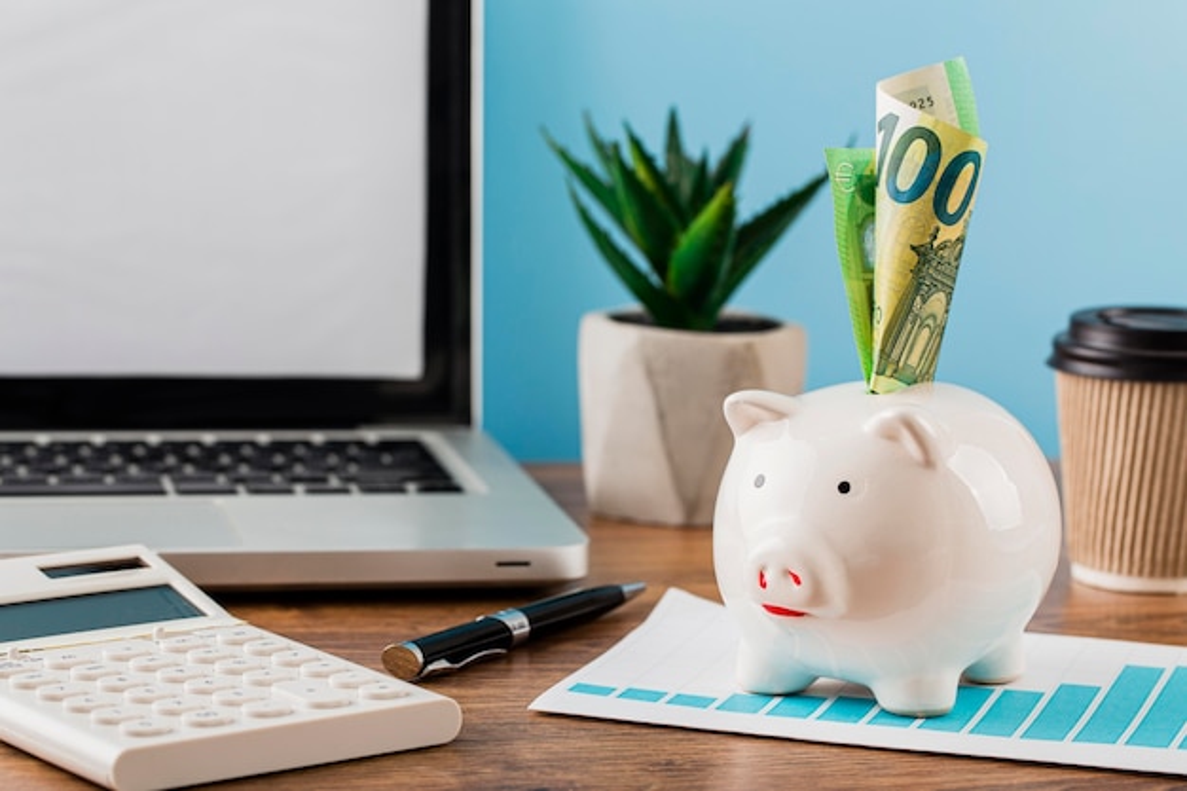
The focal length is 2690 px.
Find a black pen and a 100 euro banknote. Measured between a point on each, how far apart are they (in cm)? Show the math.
Black pen: pixel (501, 630), depth ≈ 94.2 cm
100 euro banknote: pixel (922, 215), depth ≈ 86.9 cm
Offset across the image ≈ 19.7 cm
Depth offset = 94.2 − 86.9 = 7.3 cm
Distance = √(offset across the image² + depth offset²) = √(19.7² + 7.3²) = 21.0 cm
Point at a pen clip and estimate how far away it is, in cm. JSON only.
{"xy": [457, 664], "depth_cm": 92.0}
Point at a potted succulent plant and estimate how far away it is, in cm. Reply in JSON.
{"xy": [674, 323], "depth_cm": 121.2}
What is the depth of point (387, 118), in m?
1.257
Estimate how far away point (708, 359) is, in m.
1.170
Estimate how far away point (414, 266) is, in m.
1.266
